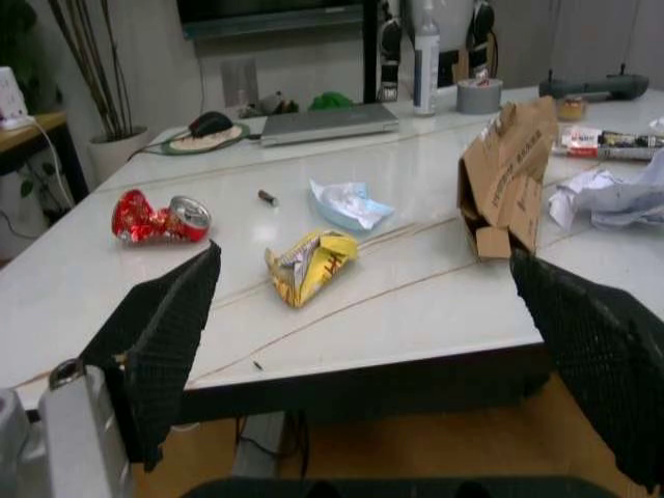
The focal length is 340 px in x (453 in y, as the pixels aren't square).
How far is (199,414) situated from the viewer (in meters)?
0.285

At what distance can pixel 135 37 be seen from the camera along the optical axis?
2.318m

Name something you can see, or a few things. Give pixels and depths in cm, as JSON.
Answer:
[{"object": "crushed red can", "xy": [161, 218], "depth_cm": 45.1}, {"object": "yellow wrapper", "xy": [310, 265], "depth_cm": 34.2}]

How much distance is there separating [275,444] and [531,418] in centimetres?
87.2

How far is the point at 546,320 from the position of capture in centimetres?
10.7

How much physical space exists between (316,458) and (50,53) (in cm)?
274.2

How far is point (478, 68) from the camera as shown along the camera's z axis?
3.620 ft

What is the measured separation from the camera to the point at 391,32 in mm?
1046

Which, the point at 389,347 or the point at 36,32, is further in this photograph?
the point at 36,32

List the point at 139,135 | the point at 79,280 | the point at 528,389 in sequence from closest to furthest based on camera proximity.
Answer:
the point at 79,280 < the point at 528,389 < the point at 139,135

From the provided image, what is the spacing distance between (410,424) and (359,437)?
0.181 m

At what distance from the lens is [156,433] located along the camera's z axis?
0.253 ft

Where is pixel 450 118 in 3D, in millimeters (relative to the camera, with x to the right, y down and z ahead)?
(288, -228, 793)

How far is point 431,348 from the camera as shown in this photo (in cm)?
28.3

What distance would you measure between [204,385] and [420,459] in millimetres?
982

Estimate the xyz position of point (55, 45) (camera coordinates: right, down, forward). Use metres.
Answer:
(-1.905, -1.049, 2.311)

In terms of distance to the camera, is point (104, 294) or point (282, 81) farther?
point (282, 81)

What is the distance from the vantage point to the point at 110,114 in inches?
89.20
